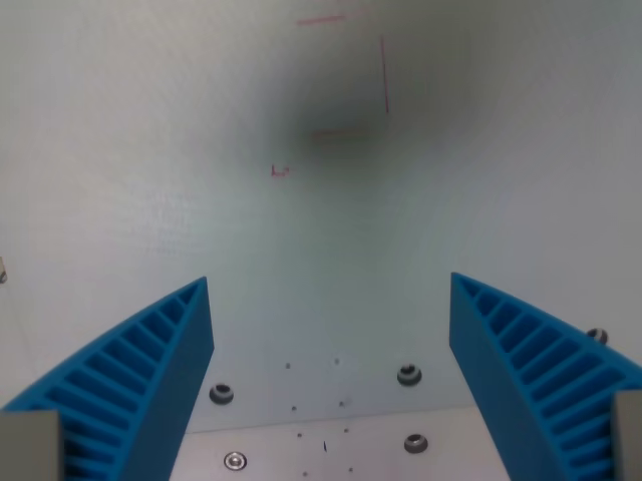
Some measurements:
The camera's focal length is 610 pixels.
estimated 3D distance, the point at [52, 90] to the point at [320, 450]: 310 mm
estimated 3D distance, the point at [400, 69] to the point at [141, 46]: 155 mm
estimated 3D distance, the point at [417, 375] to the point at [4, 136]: 318 mm
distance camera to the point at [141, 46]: 363 mm
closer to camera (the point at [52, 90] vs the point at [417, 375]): the point at [52, 90]
